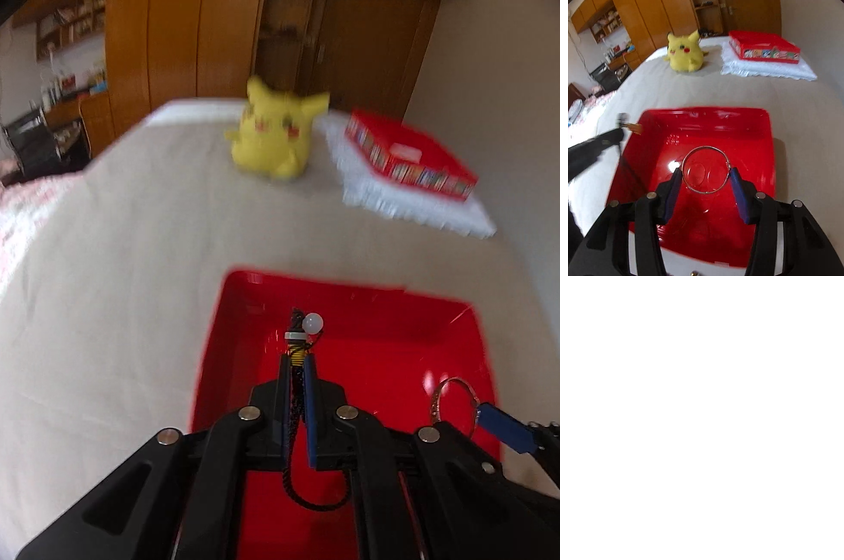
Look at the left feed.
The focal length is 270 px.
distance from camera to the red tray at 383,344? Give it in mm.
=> 259 mm
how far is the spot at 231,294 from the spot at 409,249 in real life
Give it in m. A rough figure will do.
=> 0.28 m
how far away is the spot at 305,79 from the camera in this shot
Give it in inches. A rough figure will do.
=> 70 in
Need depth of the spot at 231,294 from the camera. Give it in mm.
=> 221 mm
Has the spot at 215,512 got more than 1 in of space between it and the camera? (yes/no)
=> yes
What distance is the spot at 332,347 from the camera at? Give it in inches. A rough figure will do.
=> 10 in
